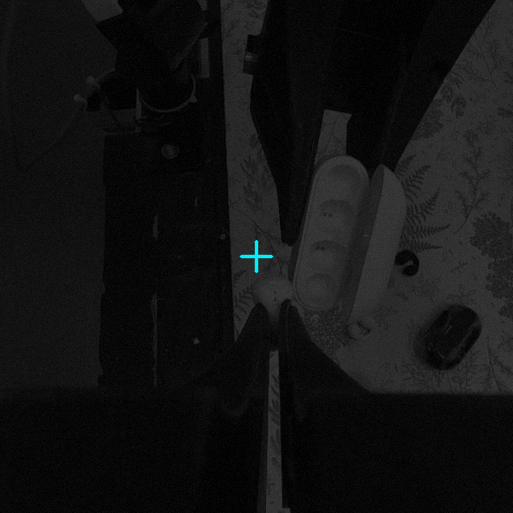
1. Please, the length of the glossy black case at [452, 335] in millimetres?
around 67 millimetres
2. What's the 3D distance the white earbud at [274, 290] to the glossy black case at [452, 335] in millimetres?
Best guess: 291 millimetres.
